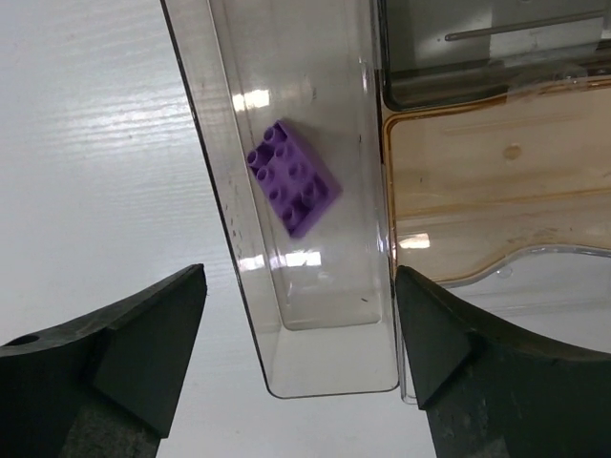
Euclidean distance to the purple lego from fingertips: 2.3 inches
